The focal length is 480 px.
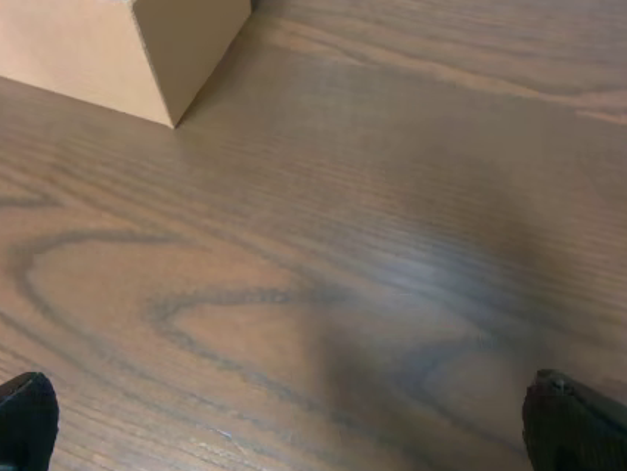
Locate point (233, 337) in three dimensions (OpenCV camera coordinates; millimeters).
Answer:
(-43, 55, 258)

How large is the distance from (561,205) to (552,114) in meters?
0.076

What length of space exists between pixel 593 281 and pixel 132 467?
0.868 ft

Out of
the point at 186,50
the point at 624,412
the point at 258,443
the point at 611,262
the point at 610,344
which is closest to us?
the point at 624,412

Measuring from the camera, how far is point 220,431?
23.5cm

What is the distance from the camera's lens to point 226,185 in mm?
306

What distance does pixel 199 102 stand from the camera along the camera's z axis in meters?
0.341

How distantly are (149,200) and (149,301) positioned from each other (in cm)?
7.0

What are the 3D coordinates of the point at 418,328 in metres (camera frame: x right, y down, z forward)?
(0.056, 0.050, 0.262)

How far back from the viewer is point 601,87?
0.350 metres

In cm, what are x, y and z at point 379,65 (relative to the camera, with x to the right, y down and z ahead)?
(4.9, -12.7, 36.0)

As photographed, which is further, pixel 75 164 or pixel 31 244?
pixel 75 164

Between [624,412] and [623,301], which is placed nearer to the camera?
[624,412]

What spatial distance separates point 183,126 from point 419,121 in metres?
0.164

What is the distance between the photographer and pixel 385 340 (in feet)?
0.847

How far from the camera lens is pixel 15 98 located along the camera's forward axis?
1.120 ft

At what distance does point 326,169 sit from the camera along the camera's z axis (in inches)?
12.32

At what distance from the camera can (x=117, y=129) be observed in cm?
32.9

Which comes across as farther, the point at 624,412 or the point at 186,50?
the point at 186,50

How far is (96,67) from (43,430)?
0.890 feet

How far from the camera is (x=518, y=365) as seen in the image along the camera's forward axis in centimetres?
25.3

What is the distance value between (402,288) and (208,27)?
8.77 inches

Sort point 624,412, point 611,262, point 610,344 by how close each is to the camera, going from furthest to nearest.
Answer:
point 611,262
point 610,344
point 624,412
